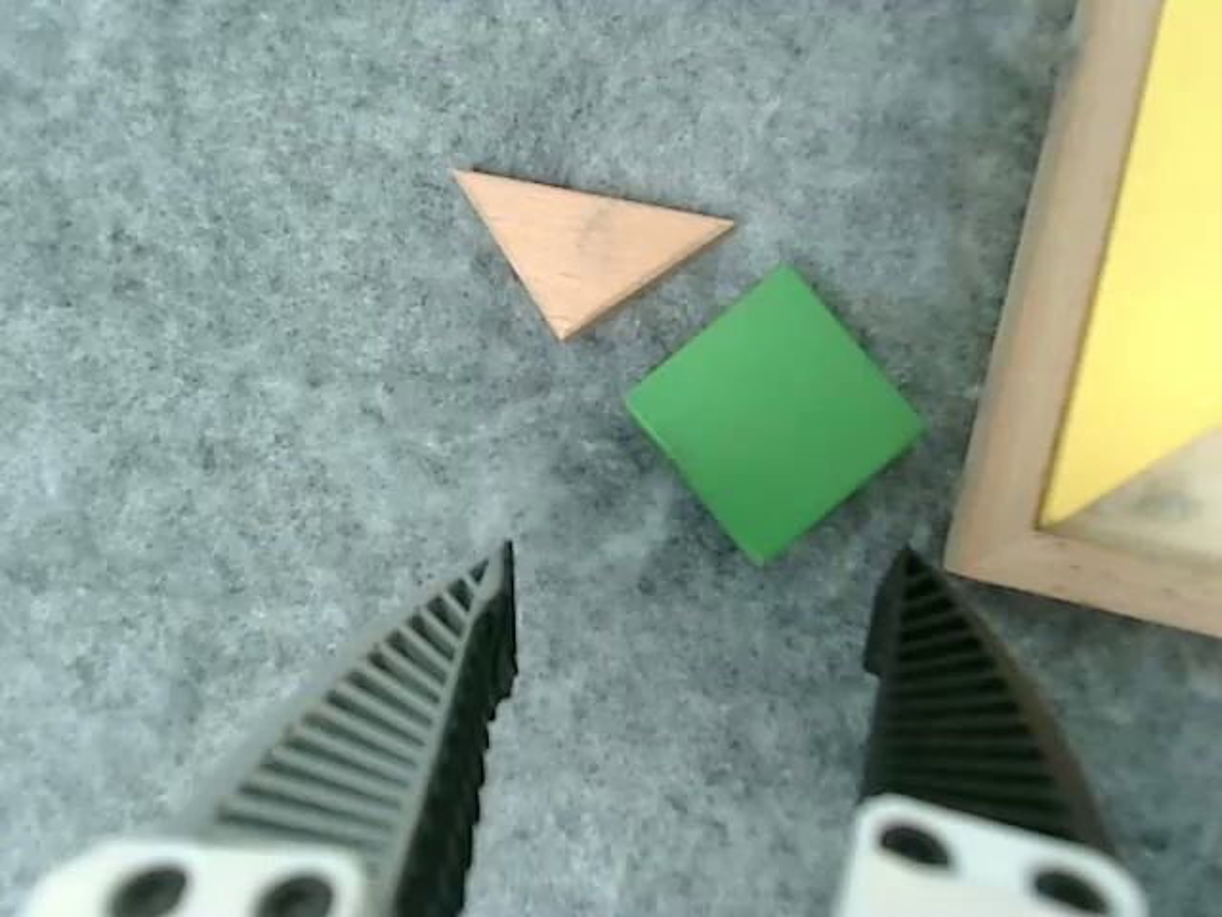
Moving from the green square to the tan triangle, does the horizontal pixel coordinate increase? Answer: no
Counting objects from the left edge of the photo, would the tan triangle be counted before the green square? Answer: yes
